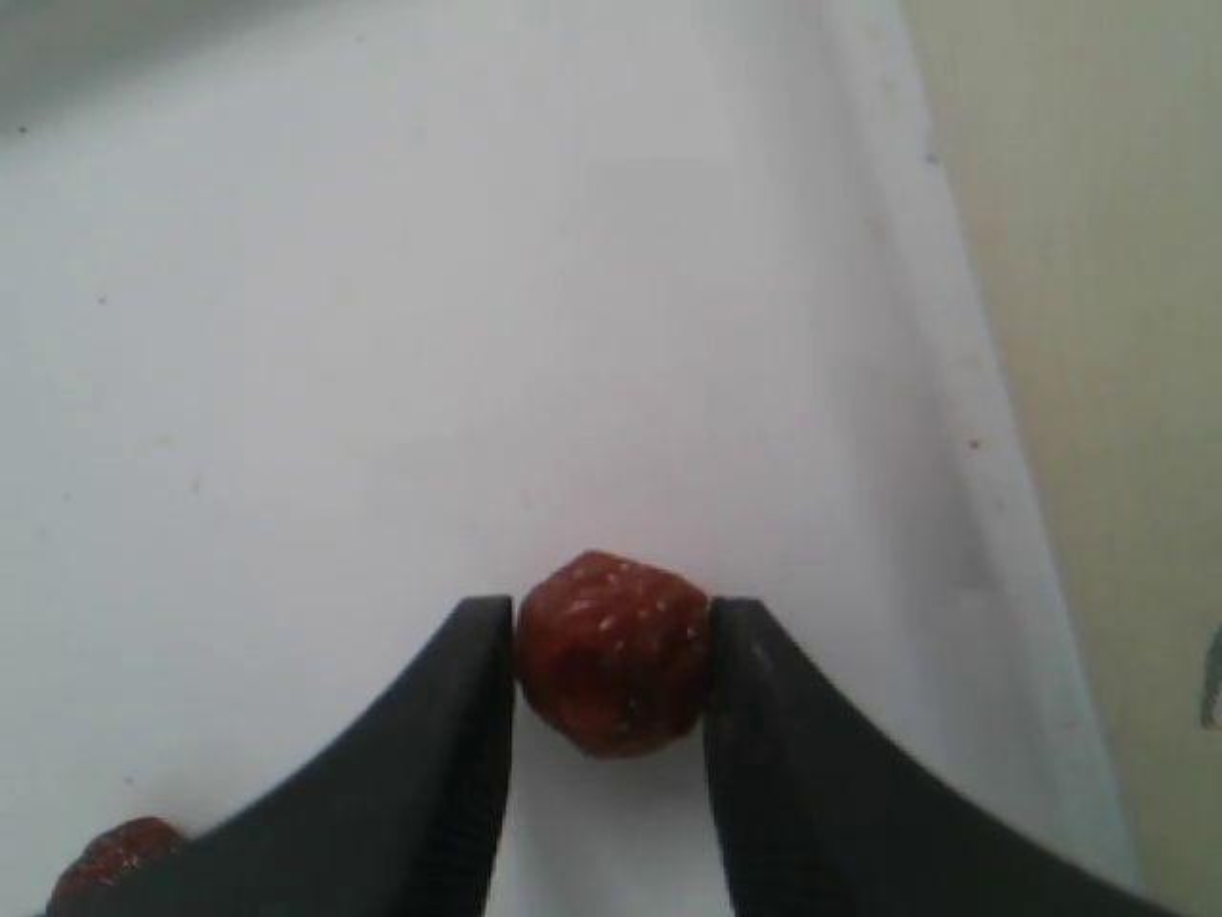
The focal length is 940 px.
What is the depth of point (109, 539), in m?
0.14
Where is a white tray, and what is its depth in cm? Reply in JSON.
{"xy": [382, 285], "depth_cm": 12.8}
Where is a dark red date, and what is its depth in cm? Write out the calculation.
Position in the image: (615, 650)
Edges: (605, 757), (617, 555)
Size in pixels = sqrt((617 - 605)^2 + (757 - 555)^2) = 202 px
Actual size: about 2.5 cm
Distance from the camera = focal length * actual size / size in pixels = 940 * 2.5 / 202 = 11.6 cm
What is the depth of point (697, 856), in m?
0.14
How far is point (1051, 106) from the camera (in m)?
0.11
